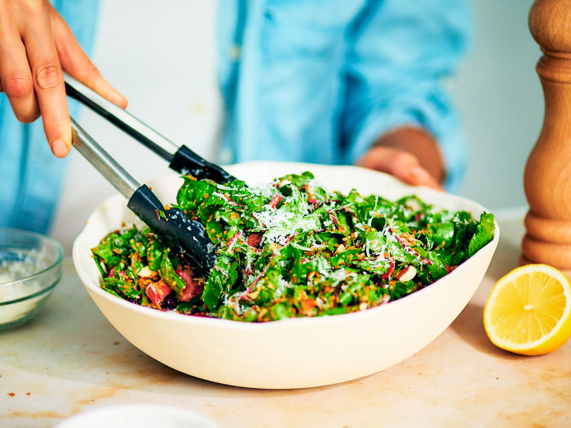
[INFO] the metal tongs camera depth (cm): 59.3
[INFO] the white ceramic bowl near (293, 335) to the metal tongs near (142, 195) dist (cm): 17.4
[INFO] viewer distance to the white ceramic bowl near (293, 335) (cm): 49.7
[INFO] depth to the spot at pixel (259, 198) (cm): 59.8
